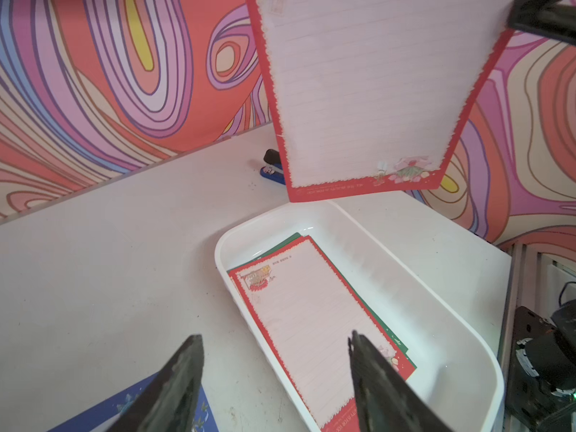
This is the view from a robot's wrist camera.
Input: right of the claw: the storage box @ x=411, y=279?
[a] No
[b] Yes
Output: b
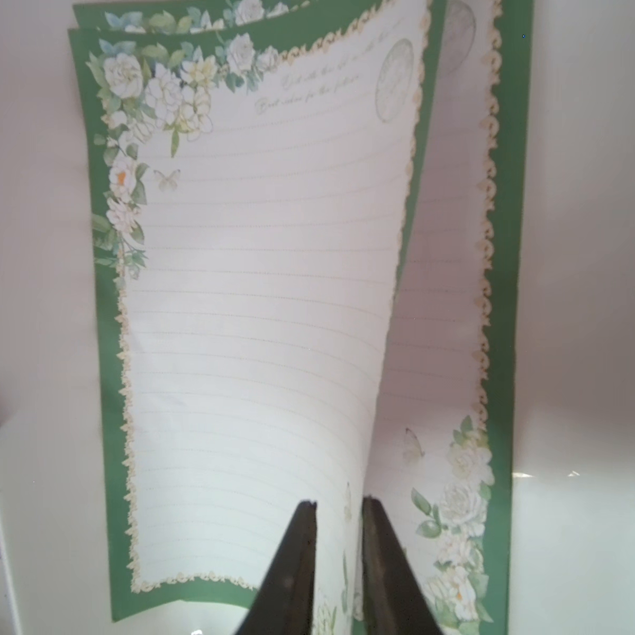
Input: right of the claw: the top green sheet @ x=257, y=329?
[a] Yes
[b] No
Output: b
